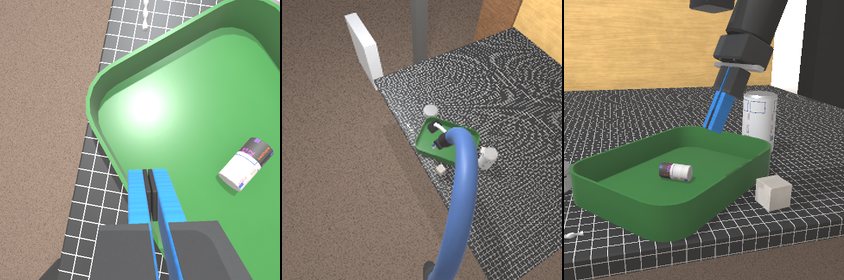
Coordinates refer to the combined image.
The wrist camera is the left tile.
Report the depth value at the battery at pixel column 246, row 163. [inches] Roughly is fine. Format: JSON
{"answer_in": 9}
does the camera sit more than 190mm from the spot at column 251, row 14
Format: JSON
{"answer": true}
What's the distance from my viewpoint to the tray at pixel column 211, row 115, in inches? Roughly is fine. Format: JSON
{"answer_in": 10}
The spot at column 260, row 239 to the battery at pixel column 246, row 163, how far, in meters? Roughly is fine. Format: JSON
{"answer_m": 0.08}
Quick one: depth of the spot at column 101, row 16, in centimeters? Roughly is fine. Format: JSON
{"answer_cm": 114}
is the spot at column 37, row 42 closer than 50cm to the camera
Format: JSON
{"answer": false}
